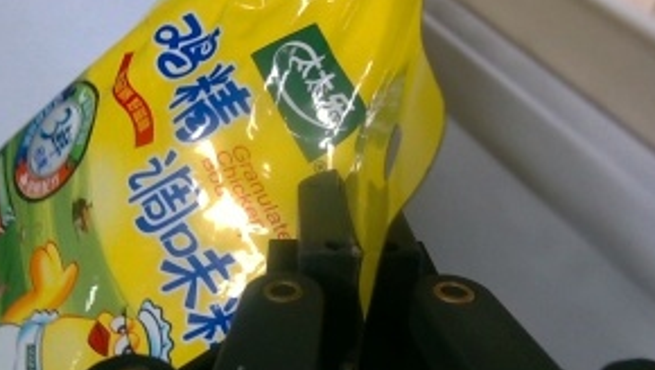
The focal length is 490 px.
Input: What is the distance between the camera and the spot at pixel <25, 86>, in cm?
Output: roughly 21.7 cm
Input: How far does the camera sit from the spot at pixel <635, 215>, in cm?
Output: roughly 14.0 cm
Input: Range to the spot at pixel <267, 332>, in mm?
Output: roughly 64 mm
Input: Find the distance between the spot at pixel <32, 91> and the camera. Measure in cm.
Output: roughly 21.5 cm
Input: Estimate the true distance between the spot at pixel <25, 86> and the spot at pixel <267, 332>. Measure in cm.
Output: roughly 21.2 cm
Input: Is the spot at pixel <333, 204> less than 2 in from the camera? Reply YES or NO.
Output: NO
